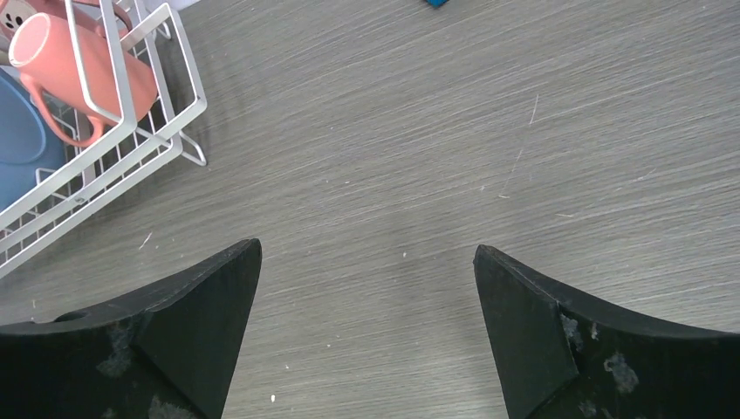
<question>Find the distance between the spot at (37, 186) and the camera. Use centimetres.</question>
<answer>Estimated at 34.7 centimetres.</answer>
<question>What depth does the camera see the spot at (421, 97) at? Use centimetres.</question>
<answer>The spot at (421, 97) sits about 36.0 centimetres away.</answer>
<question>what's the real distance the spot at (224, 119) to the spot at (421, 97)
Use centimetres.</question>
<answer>roughly 23.4 centimetres</answer>
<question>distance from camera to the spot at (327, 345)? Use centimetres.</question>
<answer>I'd estimate 32.8 centimetres.</answer>
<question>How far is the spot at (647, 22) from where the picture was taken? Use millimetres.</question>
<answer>I'd say 307 millimetres.</answer>
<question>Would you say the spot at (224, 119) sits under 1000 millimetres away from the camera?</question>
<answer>Yep</answer>
